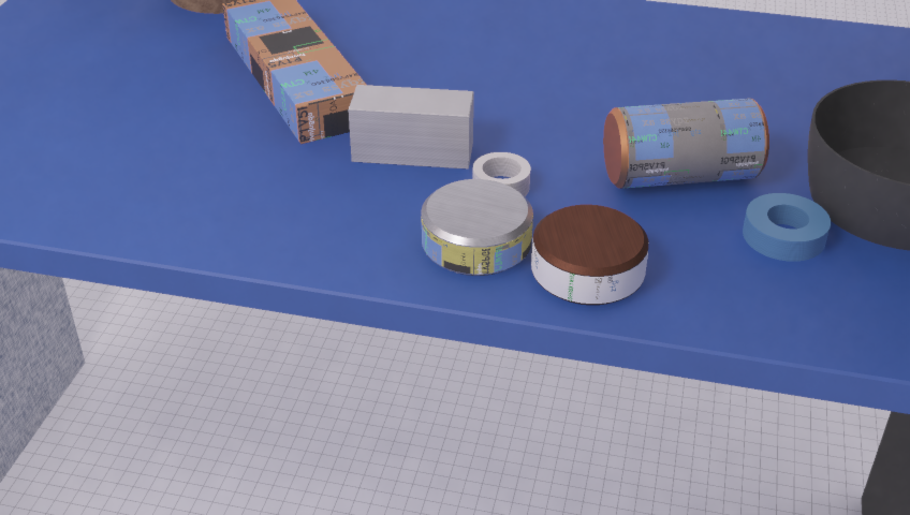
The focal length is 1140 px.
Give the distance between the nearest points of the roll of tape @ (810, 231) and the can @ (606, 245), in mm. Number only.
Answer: 90
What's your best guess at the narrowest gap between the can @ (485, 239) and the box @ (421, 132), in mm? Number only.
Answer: 61
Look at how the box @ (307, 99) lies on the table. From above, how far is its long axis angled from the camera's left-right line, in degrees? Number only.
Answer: 64
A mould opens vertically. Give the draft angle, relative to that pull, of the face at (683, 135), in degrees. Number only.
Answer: 45
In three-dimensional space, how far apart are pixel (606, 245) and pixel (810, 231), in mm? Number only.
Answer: 166
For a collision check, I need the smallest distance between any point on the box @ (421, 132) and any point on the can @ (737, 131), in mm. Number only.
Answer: 111
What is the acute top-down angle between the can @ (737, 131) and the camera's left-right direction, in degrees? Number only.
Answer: 8
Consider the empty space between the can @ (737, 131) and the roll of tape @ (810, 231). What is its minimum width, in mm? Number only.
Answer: 28
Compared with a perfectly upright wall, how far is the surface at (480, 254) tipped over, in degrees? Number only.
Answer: 0
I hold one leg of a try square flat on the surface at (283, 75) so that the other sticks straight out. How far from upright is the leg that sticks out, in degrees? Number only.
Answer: 1
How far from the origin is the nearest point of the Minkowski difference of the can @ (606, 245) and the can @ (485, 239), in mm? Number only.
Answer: 5
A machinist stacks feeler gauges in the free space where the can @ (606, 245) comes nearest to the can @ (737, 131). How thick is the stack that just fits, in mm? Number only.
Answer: 52
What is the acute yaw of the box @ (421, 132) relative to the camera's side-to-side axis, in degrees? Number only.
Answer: 6
